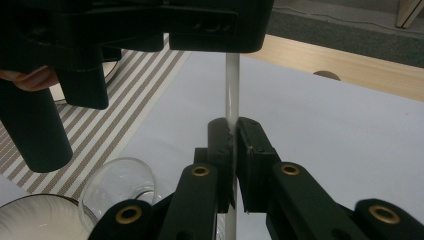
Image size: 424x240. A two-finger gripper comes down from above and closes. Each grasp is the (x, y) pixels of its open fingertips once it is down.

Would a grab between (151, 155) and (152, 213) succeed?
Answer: Yes

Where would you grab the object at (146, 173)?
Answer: [[118, 154], [119, 204]]

